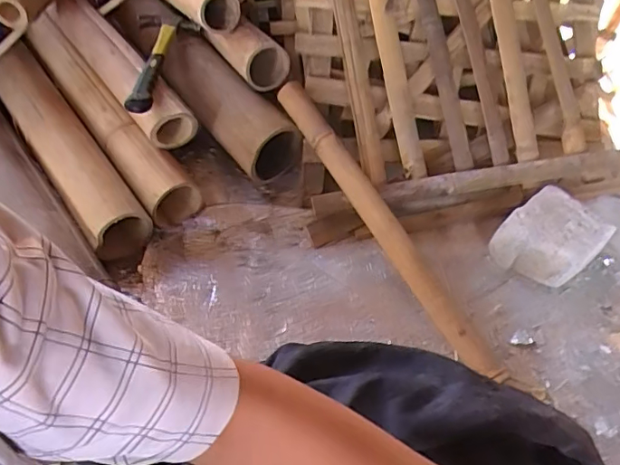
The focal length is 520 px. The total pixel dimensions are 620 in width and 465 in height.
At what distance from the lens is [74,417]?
25.8 cm

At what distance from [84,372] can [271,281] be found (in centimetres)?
47.0

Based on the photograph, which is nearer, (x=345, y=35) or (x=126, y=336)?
(x=126, y=336)

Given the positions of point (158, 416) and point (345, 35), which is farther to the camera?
point (345, 35)

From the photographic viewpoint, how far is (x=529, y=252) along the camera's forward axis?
71.9 centimetres

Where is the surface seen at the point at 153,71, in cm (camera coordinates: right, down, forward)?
(-22.2, -23.0, 75.7)

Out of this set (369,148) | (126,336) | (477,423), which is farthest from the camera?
(369,148)

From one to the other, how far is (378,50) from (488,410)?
585 millimetres

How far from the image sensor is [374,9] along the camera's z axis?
0.854 metres

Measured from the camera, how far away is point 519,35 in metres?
0.873

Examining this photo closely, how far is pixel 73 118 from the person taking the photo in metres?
0.768

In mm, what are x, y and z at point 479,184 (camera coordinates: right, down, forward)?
(254, -73, 778)

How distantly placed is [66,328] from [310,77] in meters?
0.672

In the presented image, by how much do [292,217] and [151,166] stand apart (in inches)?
8.43

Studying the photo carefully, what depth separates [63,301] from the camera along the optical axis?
0.254 m

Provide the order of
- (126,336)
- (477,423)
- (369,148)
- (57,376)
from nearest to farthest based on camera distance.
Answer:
1. (57,376)
2. (126,336)
3. (477,423)
4. (369,148)

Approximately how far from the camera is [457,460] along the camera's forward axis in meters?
0.462

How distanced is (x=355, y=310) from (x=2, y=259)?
1.716 ft

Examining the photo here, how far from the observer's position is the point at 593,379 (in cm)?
67.0

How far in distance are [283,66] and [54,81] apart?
0.361 metres

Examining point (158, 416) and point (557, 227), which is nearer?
point (158, 416)

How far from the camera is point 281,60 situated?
808 millimetres

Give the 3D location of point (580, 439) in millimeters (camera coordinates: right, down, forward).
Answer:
(266, 204, 506)
